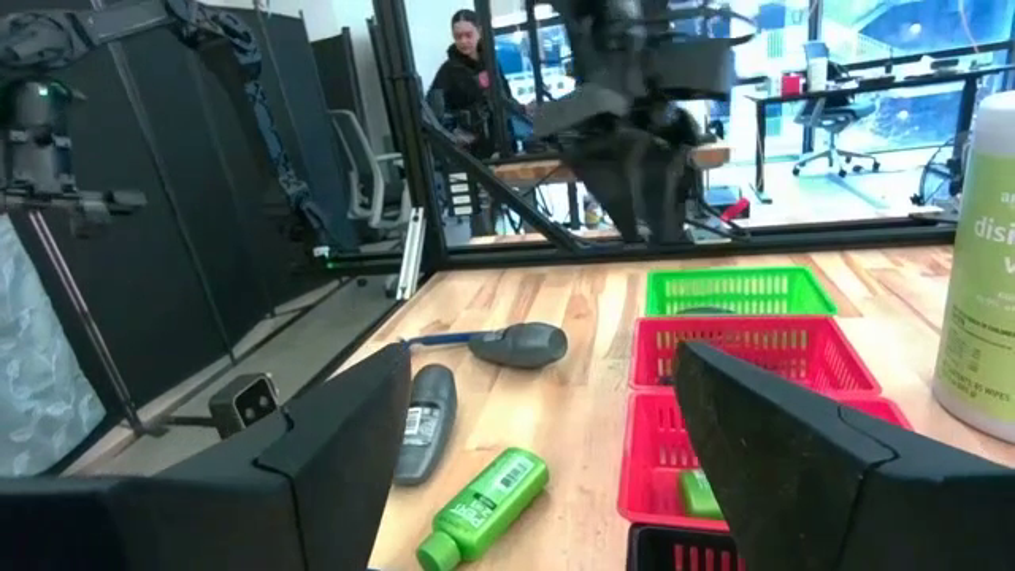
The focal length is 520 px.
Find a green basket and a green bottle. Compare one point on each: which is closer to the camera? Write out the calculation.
Green basket: pixel (741, 291), depth ~ 52.5 cm
Green bottle: pixel (473, 521), depth ~ 30.5 cm
Comparison: 30.5 < 52.5
Closer: green bottle
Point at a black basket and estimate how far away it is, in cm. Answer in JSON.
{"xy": [663, 548], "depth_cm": 24.3}
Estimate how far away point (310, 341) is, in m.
2.739
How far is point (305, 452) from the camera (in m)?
0.063
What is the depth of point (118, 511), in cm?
3.6
